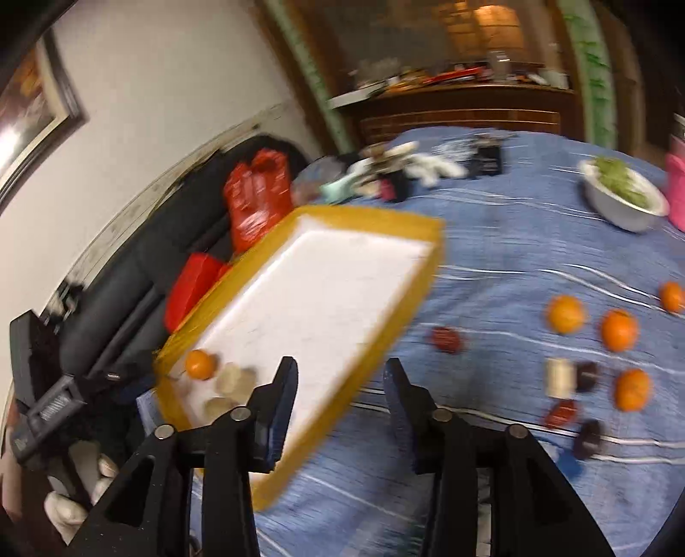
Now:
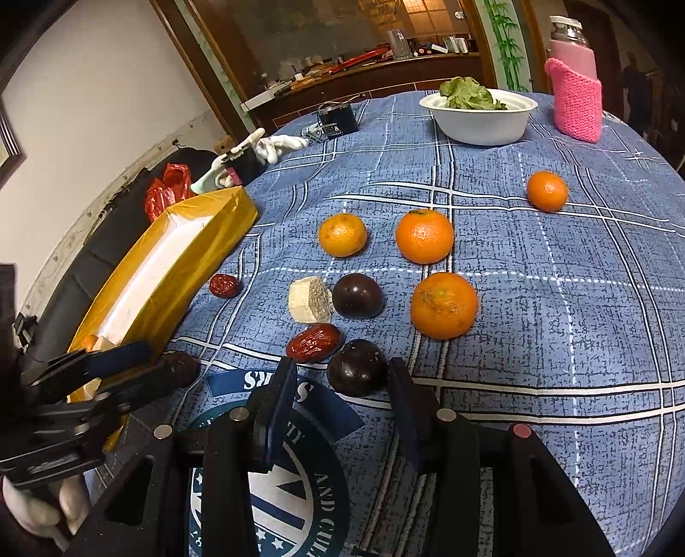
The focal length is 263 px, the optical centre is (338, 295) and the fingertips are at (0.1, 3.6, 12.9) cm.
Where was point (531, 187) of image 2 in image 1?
[665, 293]
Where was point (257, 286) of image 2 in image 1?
[490, 349]
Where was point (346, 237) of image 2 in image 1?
[575, 322]
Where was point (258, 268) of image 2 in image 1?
[481, 327]
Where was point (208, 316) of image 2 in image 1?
[425, 371]
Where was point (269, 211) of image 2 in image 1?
[457, 252]
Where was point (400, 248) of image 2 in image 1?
[602, 336]
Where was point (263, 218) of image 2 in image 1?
[453, 258]
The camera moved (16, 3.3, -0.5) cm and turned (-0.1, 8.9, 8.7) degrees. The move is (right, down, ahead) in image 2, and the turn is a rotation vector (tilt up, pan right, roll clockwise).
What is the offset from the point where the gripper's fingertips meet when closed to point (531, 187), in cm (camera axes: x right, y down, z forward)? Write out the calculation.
Match in image 1: (665, 293)
Lens distortion: too large to triangulate
Depth ≈ 14.9 cm
Right of the camera ≈ 14.9 cm
Down from the camera ≈ -8.4 cm
Offset = (right, down, depth) - fingertips = (14.9, -8.4, 14.9) - (0.1, 3.6, 12.9) = (14.8, -12.0, 2.0) cm
Between the fingers? no
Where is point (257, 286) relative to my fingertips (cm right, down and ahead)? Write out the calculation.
Match in image 1: (490, 349)
Lens distortion: too large to triangulate
Depth ≈ 20.2 cm
Right of the camera ≈ -6.4 cm
Down from the camera ≈ -0.7 cm
Offset = (right, down, depth) - fingertips = (-6.4, -0.7, 20.2) - (0.1, 3.6, 12.9) = (-6.5, -4.3, 7.3) cm
Between the fingers? no
